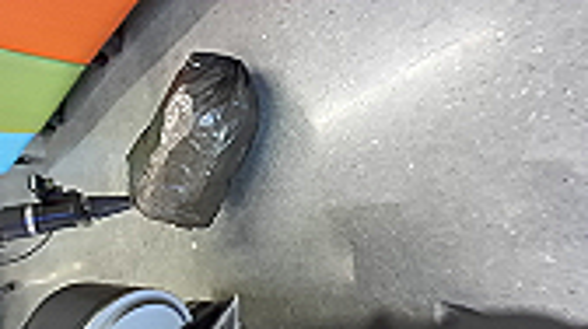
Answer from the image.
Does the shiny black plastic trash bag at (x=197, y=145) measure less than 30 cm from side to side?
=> Yes.
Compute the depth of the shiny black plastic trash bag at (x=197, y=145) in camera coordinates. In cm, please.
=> About 58.9 cm.
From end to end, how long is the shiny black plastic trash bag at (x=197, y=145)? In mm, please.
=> About 353 mm.
